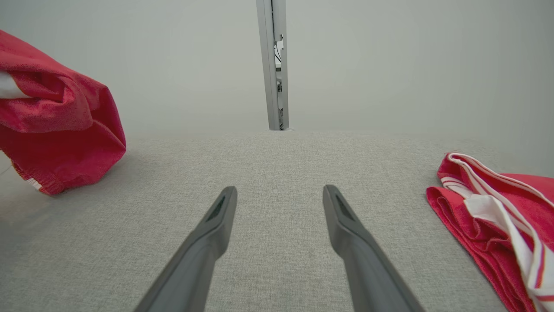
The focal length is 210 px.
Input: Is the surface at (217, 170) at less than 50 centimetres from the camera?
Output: yes
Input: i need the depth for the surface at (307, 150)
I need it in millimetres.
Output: 325 millimetres from the camera.
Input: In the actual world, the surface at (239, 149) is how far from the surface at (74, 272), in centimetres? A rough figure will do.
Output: That's roughly 23 centimetres.
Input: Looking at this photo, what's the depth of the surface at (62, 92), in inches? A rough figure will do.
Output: It's about 7 inches away.
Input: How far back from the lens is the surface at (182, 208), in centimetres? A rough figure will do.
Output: It's 23 centimetres away.
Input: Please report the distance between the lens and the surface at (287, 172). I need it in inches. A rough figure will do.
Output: It's about 11 inches away.
